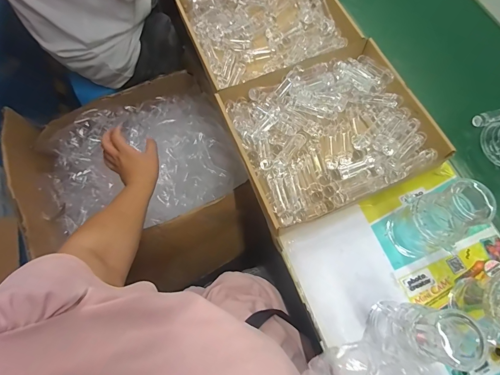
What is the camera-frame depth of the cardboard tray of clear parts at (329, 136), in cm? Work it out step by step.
Opposite edges: (246, 168), (414, 95)
Actual size parallel to the image plane ≈ 32.6 cm
Size in pixels = √((414 - 246)² + (168 - 95)²) = 183 px
Focal length ≈ 310 px
Depth = focal length · actual size / size in pixels = 310 · 32.6 / 183 = 55.2 cm
